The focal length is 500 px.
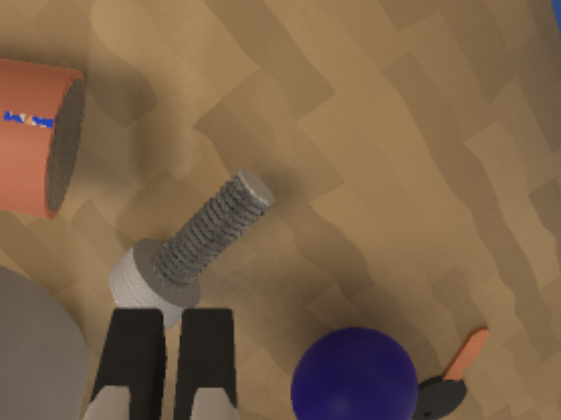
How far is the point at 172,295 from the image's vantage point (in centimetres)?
12.0

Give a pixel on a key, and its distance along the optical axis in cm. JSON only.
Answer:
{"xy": [451, 382], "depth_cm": 18.0}

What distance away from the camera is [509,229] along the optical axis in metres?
0.15

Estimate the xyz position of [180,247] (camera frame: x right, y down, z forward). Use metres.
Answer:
(-0.024, 0.009, 0.119)

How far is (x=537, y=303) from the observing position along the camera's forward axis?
6.68 inches

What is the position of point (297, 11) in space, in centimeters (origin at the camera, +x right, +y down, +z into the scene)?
(0.5, -4.6, 10.9)

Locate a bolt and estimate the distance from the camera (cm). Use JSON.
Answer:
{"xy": [188, 251], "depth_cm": 11.9}

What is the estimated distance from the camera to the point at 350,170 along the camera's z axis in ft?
0.43

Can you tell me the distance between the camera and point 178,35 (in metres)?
0.11

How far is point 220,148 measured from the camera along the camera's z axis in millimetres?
123

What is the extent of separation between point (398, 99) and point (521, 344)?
12.0cm

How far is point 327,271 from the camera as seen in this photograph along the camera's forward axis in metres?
0.15

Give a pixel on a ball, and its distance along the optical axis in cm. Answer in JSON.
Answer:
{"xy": [354, 390], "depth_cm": 12.9}

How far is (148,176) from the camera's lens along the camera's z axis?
0.12m
